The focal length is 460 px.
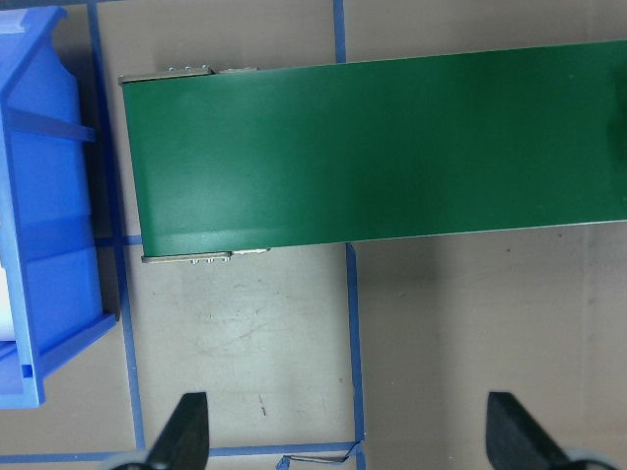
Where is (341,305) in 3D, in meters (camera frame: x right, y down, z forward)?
(0.029, 0.074, 0.474)

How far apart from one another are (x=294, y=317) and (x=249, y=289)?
0.180 feet

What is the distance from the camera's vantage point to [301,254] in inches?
18.45

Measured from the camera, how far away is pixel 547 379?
0.477 meters

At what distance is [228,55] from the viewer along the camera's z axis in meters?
0.447

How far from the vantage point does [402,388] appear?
0.483 meters

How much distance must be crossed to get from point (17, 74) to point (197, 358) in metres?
0.305

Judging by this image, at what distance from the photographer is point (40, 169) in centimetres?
37.9

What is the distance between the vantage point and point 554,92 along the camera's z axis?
1.253 feet

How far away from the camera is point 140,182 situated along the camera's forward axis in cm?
39.8

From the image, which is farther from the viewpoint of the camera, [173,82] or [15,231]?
[173,82]

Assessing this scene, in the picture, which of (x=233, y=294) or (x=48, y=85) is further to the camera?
(x=233, y=294)

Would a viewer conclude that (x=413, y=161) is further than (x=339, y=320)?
No

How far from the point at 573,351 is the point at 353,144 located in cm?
32.0

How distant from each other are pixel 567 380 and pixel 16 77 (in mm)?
575

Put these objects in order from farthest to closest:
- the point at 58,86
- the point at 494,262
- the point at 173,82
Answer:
the point at 494,262, the point at 58,86, the point at 173,82

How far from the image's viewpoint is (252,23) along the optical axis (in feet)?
1.453

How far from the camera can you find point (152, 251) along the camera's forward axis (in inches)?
15.86

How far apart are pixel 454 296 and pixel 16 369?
0.410 m

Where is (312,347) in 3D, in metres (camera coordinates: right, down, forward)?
(-0.002, 0.118, 0.480)

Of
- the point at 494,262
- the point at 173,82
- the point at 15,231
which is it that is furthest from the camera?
the point at 494,262

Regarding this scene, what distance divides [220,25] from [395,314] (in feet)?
1.106

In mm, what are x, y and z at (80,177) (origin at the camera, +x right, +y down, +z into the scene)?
(-225, -55, 443)
